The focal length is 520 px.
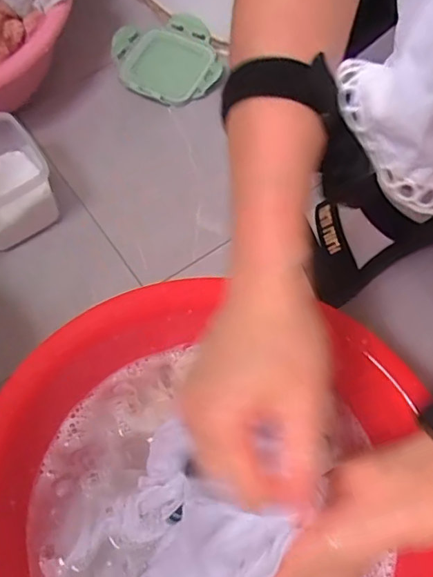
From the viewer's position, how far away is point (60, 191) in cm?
61.6

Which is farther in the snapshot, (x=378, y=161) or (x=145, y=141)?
(x=145, y=141)

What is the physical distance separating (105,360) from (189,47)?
467 millimetres

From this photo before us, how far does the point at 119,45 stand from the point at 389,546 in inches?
25.84

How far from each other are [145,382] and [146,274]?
5.91 inches

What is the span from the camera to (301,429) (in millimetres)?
253

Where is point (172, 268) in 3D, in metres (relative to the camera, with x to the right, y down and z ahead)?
(-0.050, -0.018, 0.595)

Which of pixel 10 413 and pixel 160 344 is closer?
pixel 10 413

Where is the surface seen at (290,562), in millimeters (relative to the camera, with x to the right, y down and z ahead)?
(44, 164, 296)

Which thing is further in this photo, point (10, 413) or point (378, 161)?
point (10, 413)

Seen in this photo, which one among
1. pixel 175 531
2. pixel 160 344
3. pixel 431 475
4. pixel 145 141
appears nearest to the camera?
pixel 431 475

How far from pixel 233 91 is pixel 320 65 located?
5.0 centimetres

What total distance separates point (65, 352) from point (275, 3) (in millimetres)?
286

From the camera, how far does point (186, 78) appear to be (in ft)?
2.29

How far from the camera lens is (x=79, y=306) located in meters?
0.57

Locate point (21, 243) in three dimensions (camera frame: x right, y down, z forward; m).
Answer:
(-0.220, -0.046, 0.591)

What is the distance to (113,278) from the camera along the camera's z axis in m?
0.58

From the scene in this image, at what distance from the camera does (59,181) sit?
0.61m

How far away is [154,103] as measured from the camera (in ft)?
2.21

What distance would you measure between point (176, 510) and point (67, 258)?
313 mm

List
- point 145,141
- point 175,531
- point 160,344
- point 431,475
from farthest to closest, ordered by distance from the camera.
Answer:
point 145,141 → point 160,344 → point 175,531 → point 431,475

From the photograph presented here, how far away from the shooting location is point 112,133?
0.67 metres

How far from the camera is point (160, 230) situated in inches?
24.37
